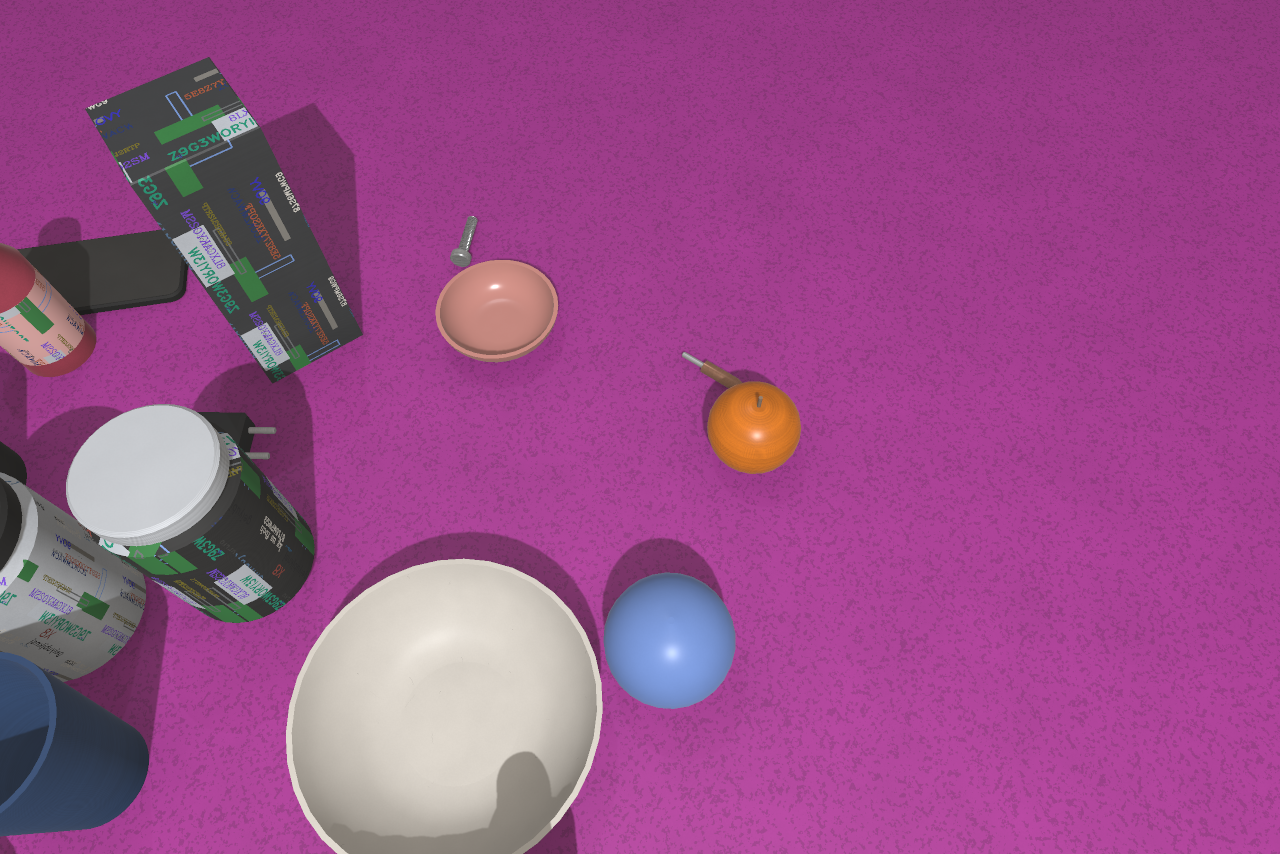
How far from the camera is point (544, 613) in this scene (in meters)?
0.494

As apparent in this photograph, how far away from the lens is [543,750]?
0.478 metres

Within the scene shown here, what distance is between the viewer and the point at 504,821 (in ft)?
1.489

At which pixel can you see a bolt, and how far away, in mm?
(464, 245), 651 mm

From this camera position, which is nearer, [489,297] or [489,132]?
[489,297]

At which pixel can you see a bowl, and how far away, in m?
[497, 310], 0.630 m

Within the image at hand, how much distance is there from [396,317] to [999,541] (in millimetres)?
443

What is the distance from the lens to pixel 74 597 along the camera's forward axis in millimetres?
460

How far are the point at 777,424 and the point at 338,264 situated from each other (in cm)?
36.1

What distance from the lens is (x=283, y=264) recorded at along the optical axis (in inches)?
20.98

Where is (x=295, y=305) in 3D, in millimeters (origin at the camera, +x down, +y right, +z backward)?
(-79, -225, -564)

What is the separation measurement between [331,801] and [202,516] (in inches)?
6.38

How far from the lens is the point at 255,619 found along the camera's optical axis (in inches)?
20.34

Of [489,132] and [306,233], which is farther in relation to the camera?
[489,132]

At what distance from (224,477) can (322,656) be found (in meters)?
0.115

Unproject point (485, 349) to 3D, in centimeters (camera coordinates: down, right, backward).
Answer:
(-5.5, -11.0, -61.3)

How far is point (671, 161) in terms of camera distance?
2.320 ft

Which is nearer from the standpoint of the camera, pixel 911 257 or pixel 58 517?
pixel 58 517

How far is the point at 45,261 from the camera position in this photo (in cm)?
64.8
